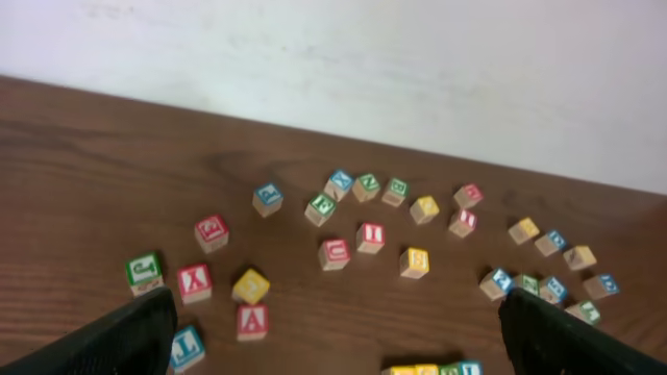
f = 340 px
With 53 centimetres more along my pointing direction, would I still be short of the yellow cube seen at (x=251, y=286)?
No
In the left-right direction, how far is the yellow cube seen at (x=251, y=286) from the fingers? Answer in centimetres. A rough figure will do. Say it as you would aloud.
Left nine centimetres
